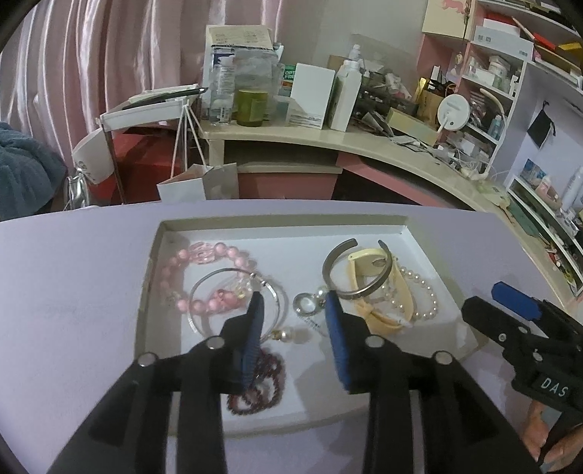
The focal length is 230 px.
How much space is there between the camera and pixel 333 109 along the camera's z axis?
630 millimetres

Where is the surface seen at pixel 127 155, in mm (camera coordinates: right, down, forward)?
(-411, -206, 454)

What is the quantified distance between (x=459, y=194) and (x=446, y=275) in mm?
458

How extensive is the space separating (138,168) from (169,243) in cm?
40.5

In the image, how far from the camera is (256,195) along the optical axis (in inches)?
25.92

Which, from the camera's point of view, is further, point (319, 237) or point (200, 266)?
point (319, 237)

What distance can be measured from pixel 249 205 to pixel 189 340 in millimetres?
184

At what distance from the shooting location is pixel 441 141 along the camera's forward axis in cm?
76.5

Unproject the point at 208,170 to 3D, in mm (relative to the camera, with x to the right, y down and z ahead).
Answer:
(-198, -158, 517)

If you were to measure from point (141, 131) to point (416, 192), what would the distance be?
2.754 ft

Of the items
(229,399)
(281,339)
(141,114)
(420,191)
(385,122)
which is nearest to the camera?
(229,399)

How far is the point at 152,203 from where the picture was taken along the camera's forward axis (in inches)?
10.50

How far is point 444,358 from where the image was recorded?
0.060 m

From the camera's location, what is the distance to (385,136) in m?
0.745

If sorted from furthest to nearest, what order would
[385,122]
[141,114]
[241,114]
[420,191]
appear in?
[385,122] → [420,191] → [241,114] → [141,114]

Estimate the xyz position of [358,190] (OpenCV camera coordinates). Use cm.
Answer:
(21.7, -15.1, 72.9)

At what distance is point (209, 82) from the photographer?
480 millimetres

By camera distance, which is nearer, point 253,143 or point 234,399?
point 234,399

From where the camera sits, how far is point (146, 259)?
0.203 metres

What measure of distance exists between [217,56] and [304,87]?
26.4cm

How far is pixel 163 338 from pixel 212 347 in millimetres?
110

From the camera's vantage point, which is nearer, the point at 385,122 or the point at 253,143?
the point at 253,143

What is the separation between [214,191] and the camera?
0.536 meters
